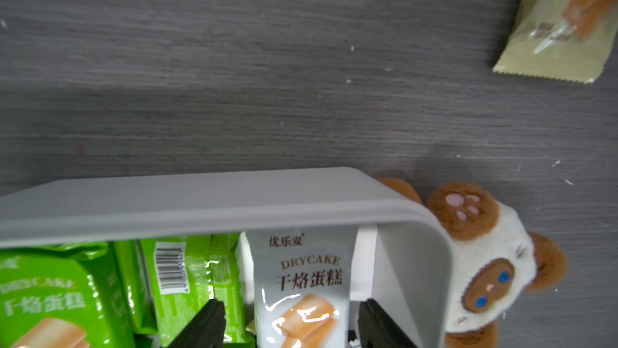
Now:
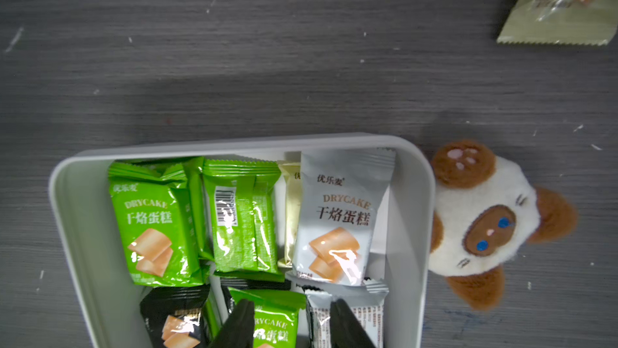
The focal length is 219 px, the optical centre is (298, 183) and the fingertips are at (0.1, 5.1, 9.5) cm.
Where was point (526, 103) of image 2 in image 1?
[514, 137]
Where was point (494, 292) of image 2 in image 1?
[489, 347]
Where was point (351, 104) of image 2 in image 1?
[334, 132]
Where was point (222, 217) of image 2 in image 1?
[167, 283]
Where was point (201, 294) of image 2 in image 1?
out of view
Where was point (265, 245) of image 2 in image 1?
[229, 313]
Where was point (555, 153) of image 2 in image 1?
[534, 187]
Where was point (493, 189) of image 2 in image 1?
[495, 241]
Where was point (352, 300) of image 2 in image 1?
out of view
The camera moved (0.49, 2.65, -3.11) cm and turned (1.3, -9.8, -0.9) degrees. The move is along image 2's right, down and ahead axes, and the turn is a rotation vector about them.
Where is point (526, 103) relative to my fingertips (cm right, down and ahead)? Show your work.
Same point in image 1: (514, 137)
Lens distortion: small
With the camera's turn undone = (514, 137) rotated by (-1.3, 9.8, 0.9) degrees = (603, 137)
Shift in x = 603 − 526 = 77 px
Pixels from centre = 603 − 298 = 305 px
Depth = (focal length × move right − pixels from centre × move ahead) / shift = (219 × 0.49 − 305 × (-3.11)) / 77 = (107.31 − (-948.55)) / 77 = 1055.86 / 77 = 13.7 cm
Right of the camera ≈ 14.3 cm
Down from the camera ≈ -4.7 cm
From the fingertips = (right, down, depth) − fingertips = (14.3, -4.7, 13.7) − (0.1, 5.1, 9.5) = (14.2, -9.8, 4.2) cm
Between the fingers? no
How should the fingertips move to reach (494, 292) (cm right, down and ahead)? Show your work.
Same point in image 1: (489, 347)
Lens distortion: small
With the camera's turn undone = (489, 347) rotated by (-1.3, 9.8, 0.9) degrees = (569, 392)
Shift in y = 392 − 292 = 100 px
Pixels from centre = 392 − 183 = 209 px
Depth = (focal length × move down − pixels from centre × move ahead) / shift = (219 × 2.65 − 209 × (-3.11)) / 100 = (580.35 − (-649.99)) / 100 = 1230.34 / 100 = 12.3 cm
Right of the camera ≈ 11.0 cm
Down from the camera ≈ 5.7 cm
From the fingertips = (right, down, depth) − fingertips = (11.0, 5.7, 12.3) − (0.1, 5.1, 9.5) = (10.9, 0.6, 2.8) cm
Between the fingers? no
